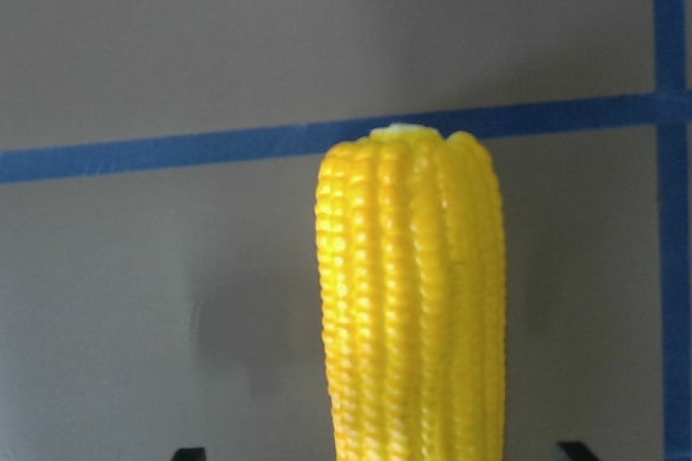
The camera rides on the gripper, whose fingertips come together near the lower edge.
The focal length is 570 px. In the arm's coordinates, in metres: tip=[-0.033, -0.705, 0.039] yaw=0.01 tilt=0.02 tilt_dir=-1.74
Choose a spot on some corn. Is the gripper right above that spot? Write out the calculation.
Corn: at (410, 234)
Spot straight below the gripper: (374, 458)
Offset right in the picture ≈ 0.008 m
Offset up in the picture ≈ 0.065 m
Picture right, in the arm's axes = (cos(yaw), sin(yaw)) = (cos(0.01), sin(0.01)) = (1.000, 0.010)
Picture up, in the arm's axes = (-sin(yaw), cos(yaw)) = (-0.010, 1.000)
Move = offset right × picture right + offset up × picture up = 0.008 × (1.000, 0.010) + 0.065 × (-0.010, 1.000) = (0.007, 0.065) m
Goal = tip + move = (-0.033, -0.705) + (0.007, 0.065) = (-0.026, -0.640) m
Length of the move = √(0.007² + 0.065²) = 0.065 m
Lined up (within 0.02 m)? 0.065 ≥ 0.02, so no
